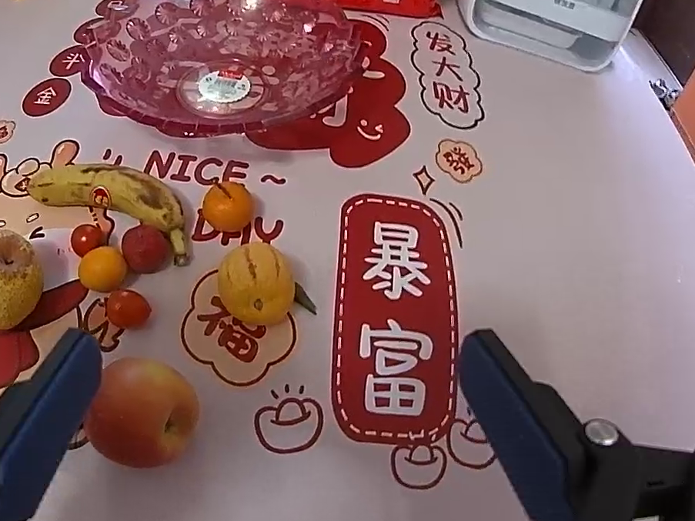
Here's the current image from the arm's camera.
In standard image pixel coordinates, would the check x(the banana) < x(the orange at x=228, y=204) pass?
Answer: Yes.
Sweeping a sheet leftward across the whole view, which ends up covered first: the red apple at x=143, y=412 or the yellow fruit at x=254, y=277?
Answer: The yellow fruit.
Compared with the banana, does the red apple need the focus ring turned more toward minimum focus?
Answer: Yes.
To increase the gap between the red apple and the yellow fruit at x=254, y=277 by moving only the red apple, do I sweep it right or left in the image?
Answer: Left.
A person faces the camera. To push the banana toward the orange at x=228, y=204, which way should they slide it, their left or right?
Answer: Left.
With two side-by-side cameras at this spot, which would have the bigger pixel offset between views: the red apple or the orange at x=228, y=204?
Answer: The red apple.
